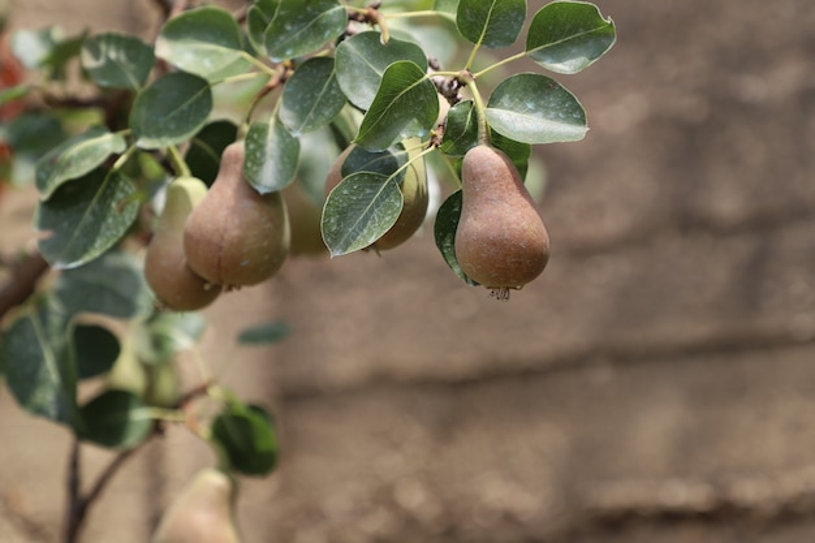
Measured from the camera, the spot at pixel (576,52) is 972 millimeters away.
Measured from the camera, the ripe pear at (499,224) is 929 millimeters away.
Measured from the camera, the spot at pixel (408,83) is 950 millimeters away.
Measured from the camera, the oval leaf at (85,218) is 1106 millimeters away.
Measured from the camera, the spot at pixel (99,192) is 1113 millimeters away.
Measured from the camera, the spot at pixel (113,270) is 1388 millimeters away.
